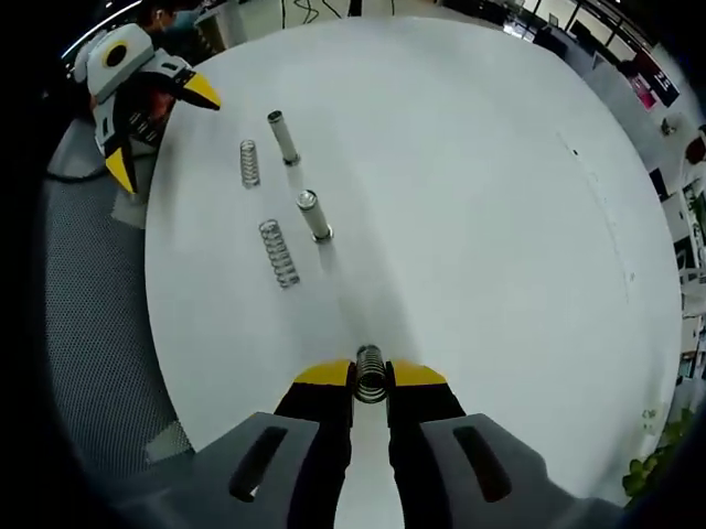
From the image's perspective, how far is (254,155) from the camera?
19.3 centimetres

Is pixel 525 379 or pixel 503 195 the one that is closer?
pixel 525 379

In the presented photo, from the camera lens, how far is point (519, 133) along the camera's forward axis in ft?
0.692

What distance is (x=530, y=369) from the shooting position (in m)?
0.145

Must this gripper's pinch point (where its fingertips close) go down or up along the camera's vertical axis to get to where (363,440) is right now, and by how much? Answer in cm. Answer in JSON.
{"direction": "down", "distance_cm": 6.9}

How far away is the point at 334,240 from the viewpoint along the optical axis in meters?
0.173

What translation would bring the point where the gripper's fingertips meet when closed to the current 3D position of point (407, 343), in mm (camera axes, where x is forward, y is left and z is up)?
(29, -28, 5)

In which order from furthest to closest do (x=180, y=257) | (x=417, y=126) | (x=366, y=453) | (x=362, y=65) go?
(x=362, y=65) → (x=417, y=126) → (x=180, y=257) → (x=366, y=453)

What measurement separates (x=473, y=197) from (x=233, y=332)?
22.8 cm

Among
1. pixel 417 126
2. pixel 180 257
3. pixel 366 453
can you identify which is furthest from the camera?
pixel 417 126

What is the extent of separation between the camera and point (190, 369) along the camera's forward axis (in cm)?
14.6

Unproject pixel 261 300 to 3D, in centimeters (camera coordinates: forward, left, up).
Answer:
(16.2, 7.4, -2.8)

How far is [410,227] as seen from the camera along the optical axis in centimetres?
17.6

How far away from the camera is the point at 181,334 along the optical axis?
154 mm

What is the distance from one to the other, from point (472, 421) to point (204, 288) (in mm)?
201

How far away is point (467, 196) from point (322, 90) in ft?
0.673

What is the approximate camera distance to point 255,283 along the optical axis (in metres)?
0.165

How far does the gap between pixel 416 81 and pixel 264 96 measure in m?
0.196

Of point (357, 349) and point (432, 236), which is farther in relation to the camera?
point (432, 236)

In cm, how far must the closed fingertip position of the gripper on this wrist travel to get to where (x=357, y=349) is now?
2.8

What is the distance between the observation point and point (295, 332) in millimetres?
156

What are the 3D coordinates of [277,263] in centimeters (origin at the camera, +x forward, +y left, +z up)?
(16.9, 6.3, -0.1)

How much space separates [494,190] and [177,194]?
0.327 meters

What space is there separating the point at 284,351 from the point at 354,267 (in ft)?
0.262

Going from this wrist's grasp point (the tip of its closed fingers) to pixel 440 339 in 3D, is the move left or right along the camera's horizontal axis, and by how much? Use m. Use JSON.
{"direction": "right", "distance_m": 0.053}

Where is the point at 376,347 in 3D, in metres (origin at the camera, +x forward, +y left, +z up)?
(0.151, -0.010, -0.058)

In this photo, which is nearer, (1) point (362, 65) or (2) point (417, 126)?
(2) point (417, 126)
